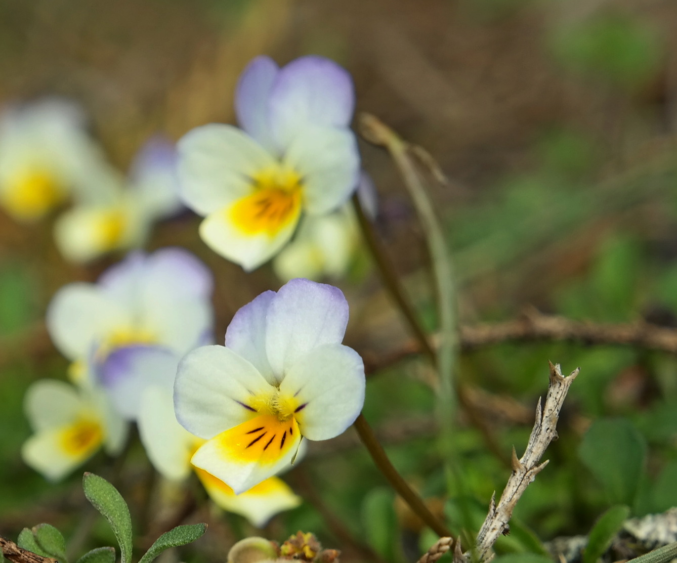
Which is closest to the camera between the green flower stem at (392, 280) and the yellow lower petal at (258, 440)?
[A] the green flower stem
[B] the yellow lower petal
[B] the yellow lower petal
Find which of the spot at pixel (559, 333) and the purple upper petal at (303, 321) lies farther from the camera.
[A] the purple upper petal at (303, 321)
[B] the spot at pixel (559, 333)
[B] the spot at pixel (559, 333)
What is the Euclidean distance between the green flower stem at (392, 280) and the purple upper petal at (303, 321)?
3 cm
how far away is the spot at pixel (325, 383) from the camera in this shot
[A] 10 cm
[B] 20 cm
[C] 42 cm
[A] 10 cm
How far does the spot at pixel (282, 381) lie from the point of view of this shot?
[A] 5 cm
[B] 10 cm
[B] 10 cm
What's the 3D distance the yellow lower petal at (258, 440) to the spot at pixel (325, 383)?
1 cm
